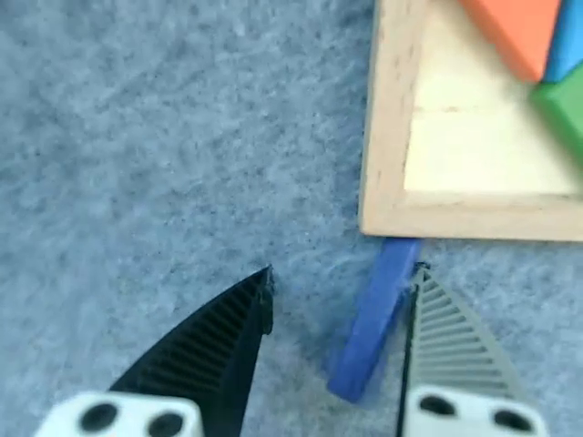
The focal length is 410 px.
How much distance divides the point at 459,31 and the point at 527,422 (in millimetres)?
80

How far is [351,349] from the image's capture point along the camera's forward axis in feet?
0.410

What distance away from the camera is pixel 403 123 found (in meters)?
0.097

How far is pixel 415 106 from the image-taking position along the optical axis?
3.90 inches

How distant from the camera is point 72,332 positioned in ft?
0.435

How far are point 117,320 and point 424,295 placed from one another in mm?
93

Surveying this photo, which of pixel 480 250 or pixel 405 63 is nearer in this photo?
pixel 405 63

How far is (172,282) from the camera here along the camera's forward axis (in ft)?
0.405

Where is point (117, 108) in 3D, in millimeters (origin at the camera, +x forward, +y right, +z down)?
(104, -44, -28)

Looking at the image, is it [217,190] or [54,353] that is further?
[54,353]

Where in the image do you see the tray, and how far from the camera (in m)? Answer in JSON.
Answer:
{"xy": [388, 127], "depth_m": 0.097}

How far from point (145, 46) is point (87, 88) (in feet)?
0.060

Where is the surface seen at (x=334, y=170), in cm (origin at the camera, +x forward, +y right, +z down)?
(10.9, 1.2, -1.3)

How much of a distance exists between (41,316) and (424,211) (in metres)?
0.120

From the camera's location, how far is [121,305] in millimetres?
127

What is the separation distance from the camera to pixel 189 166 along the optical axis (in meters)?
0.109

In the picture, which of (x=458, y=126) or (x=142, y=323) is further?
(x=142, y=323)

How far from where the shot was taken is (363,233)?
4.56 inches

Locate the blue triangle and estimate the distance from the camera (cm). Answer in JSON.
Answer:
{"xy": [373, 320], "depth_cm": 12.1}
